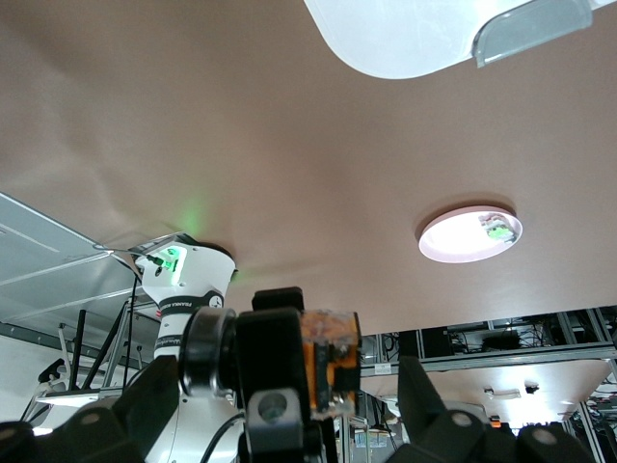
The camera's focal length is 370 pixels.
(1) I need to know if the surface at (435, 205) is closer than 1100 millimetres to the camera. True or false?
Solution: true
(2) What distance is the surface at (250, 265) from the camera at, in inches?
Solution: 32.8 inches
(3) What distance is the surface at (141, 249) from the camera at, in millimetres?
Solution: 764 millimetres
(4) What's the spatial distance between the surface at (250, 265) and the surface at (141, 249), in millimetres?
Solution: 227 millimetres
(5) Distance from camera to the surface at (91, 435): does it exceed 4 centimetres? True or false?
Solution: true
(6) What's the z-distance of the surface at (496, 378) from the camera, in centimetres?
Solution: 184.6 centimetres
